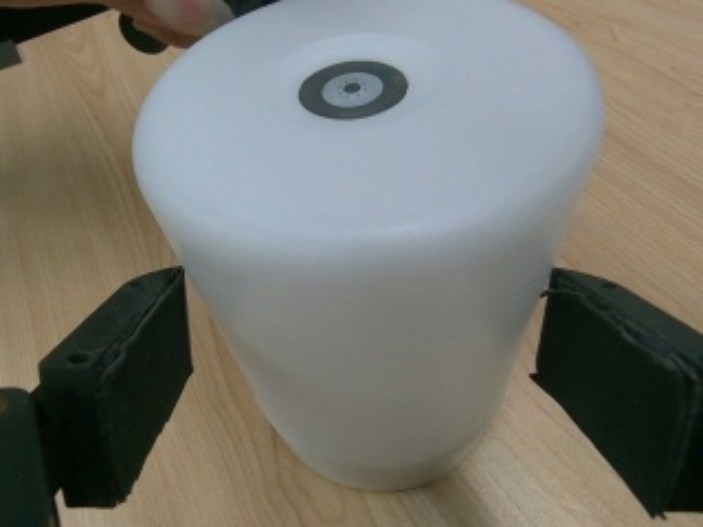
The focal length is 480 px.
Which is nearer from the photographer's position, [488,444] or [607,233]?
[488,444]

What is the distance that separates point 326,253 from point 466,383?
4.7 centimetres

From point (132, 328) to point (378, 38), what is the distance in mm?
63

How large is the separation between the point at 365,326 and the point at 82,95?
1.150ft

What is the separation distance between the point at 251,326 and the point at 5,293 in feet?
0.693

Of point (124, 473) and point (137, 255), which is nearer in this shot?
point (124, 473)

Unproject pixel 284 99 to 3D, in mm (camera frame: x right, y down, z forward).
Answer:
(-11, -26, 74)

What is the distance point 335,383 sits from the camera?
82 millimetres

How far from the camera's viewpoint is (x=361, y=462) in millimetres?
119

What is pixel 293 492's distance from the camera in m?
0.156

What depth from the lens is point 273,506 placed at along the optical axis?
15.4 centimetres

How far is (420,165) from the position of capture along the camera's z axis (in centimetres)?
6.4

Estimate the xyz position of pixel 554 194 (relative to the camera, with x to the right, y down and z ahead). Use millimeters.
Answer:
(26, -9, 63)

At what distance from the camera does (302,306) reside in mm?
65

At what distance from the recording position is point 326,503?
15.3 centimetres

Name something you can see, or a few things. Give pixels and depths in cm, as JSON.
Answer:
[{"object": "white cylinder", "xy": [363, 273], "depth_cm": 6.0}]

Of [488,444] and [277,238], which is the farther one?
[488,444]

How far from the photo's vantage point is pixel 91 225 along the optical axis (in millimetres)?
246
